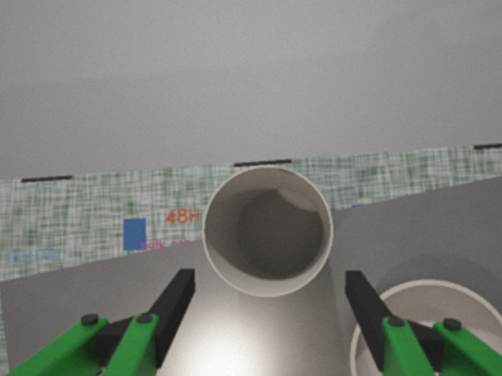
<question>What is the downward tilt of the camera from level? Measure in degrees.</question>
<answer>79 degrees</answer>
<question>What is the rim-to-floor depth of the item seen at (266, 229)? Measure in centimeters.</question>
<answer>10.5 cm</answer>
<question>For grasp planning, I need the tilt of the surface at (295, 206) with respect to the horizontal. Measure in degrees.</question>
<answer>0 degrees</answer>
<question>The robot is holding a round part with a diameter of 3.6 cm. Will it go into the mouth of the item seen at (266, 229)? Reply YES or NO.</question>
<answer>YES</answer>
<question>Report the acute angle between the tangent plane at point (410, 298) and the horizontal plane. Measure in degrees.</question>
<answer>45 degrees</answer>
